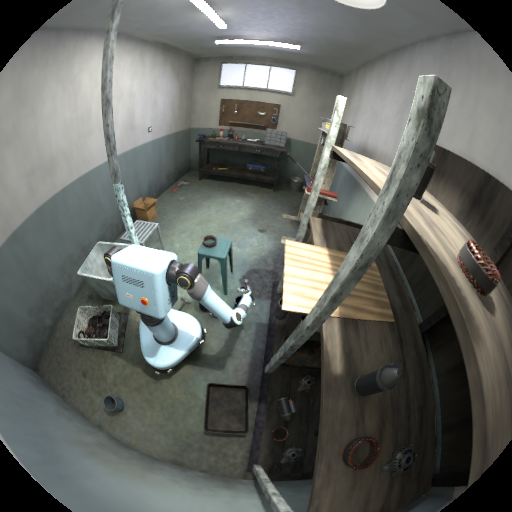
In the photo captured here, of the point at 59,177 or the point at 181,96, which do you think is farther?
the point at 181,96

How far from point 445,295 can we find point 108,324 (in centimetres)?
196.8

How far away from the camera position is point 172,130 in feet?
8.857

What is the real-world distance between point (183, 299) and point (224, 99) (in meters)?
3.696

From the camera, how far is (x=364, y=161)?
0.707m

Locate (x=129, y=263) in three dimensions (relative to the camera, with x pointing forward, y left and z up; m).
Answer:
(0.722, 0.568, -0.034)

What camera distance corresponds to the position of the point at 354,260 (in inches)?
16.42

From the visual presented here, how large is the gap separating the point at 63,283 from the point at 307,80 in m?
4.800

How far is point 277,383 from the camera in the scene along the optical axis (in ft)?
4.027

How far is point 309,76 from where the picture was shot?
2.312 meters

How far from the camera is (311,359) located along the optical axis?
138.9 cm

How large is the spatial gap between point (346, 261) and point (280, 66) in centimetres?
393.8

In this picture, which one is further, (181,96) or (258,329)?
(181,96)

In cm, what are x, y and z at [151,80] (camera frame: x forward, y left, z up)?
(157.0, 148.9, 250.1)

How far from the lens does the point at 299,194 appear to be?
3705 millimetres

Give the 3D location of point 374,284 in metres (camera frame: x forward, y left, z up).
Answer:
(0.837, -0.609, -0.146)

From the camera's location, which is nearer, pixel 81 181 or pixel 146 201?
pixel 81 181

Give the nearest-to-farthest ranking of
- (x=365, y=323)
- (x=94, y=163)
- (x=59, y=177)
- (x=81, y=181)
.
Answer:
1. (x=365, y=323)
2. (x=59, y=177)
3. (x=81, y=181)
4. (x=94, y=163)

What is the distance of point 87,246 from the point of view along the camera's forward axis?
1584 millimetres

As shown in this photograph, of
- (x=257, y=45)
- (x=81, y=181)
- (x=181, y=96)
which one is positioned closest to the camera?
(x=81, y=181)

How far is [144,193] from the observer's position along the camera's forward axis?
100.24 inches

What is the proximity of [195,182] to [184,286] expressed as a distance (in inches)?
130.12

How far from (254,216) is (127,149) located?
2.125 metres
